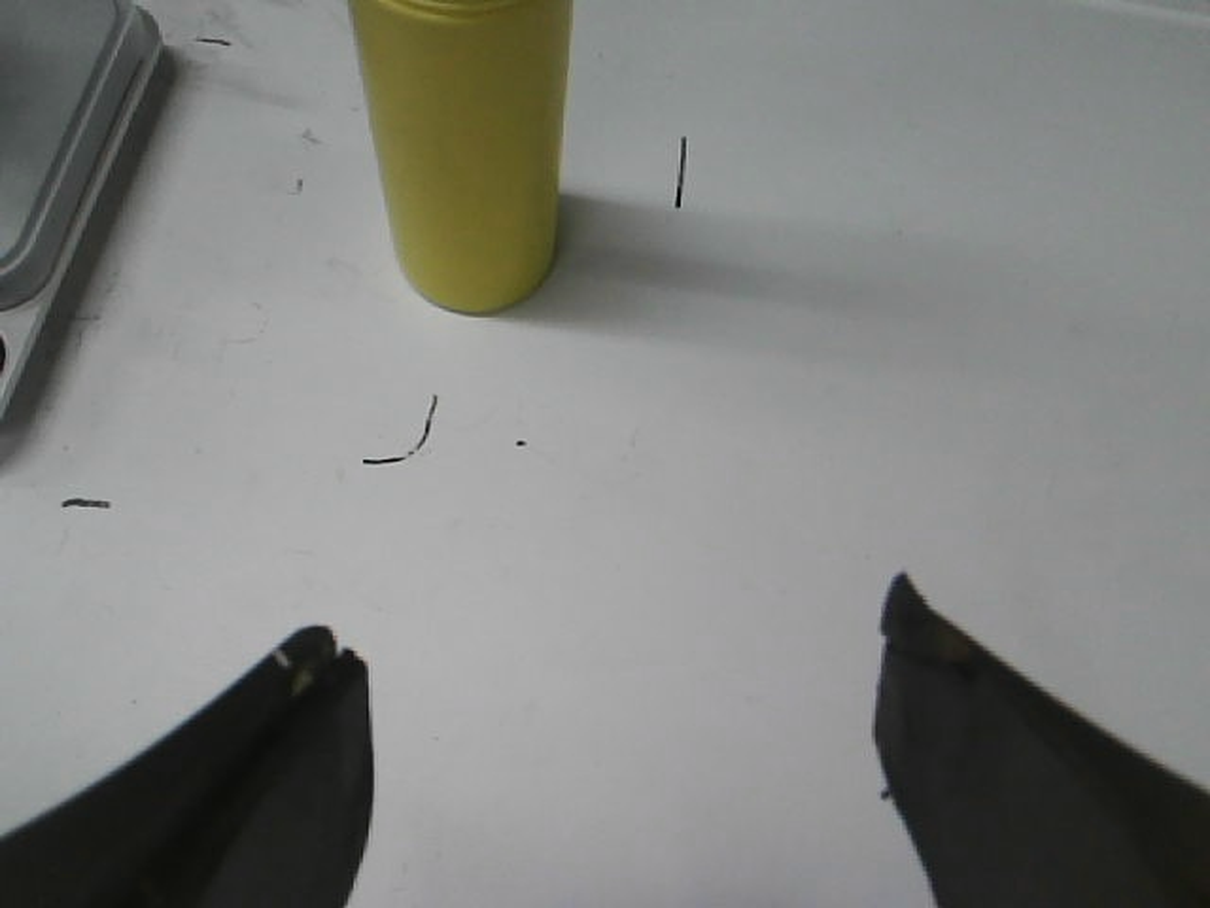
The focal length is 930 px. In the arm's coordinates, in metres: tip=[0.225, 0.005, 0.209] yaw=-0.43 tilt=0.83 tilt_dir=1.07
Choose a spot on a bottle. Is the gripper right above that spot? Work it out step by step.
Bottle: pixel (464, 76)
Spot straight below the gripper: (576, 820)
Error right in the image ≈ -0.034 m
Error up in the image ≈ 0.177 m
Image right, in the arm's axes = (cos(yaw), sin(yaw)) = (cos(-0.43), sin(-0.43)) = (0.909, -0.417)
Image up, in the arm's axes = (-sin(yaw), cos(yaw)) = (0.417, 0.909)
Move = error right × image right + error up × image up = -0.034 × (0.909, -0.417) + 0.177 × (0.417, 0.909) = (0.043, 0.175) m
New position = tip + move = (0.225, 0.005) + (0.043, 0.175) = (0.268, 0.180) m
Length of the move = √(0.043² + 0.175²) = 0.180 m
Lined up (within 0.02 m)? 0.180 ≥ 0.02, so no
